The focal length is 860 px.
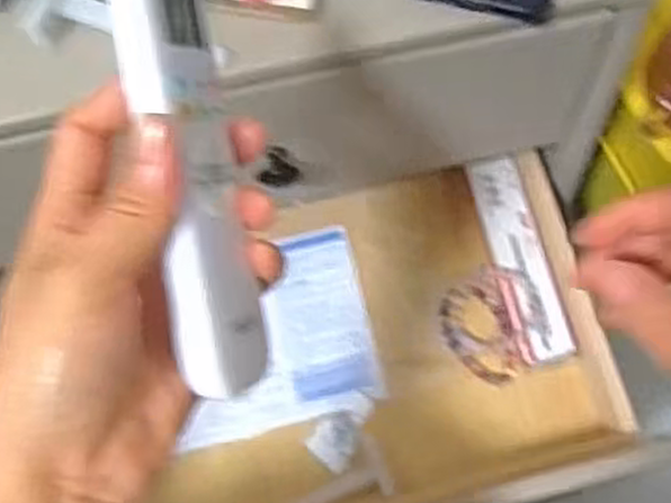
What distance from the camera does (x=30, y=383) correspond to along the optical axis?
9.76 inches

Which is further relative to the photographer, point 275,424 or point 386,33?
point 275,424

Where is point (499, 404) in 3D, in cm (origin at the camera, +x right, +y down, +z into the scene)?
(12.2, 11.2, 62.9)

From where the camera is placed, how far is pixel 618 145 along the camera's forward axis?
68.8 centimetres

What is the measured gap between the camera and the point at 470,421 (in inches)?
24.79

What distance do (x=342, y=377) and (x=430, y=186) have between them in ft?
0.564

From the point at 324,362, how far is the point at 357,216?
0.123 m

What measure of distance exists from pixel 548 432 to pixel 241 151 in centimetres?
40.2

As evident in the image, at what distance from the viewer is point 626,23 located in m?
0.484

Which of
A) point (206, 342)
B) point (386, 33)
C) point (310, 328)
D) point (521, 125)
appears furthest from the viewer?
point (310, 328)

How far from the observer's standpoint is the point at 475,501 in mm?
559

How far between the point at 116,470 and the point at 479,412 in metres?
0.409

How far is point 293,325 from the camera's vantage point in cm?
66.7

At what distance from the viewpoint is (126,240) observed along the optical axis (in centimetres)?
25.6

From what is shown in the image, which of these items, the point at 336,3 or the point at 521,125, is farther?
the point at 521,125

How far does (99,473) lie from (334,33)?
262 mm

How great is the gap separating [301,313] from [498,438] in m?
0.176

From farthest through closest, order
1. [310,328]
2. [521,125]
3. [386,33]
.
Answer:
1. [310,328]
2. [521,125]
3. [386,33]

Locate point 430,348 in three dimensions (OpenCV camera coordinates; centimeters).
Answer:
(7.4, 7.3, 64.7)

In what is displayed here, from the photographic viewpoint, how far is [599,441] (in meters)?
0.602

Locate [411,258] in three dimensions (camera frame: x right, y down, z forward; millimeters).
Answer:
(62, 5, 676)

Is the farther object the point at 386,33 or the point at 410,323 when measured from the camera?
the point at 410,323

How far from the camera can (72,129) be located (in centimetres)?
29.4
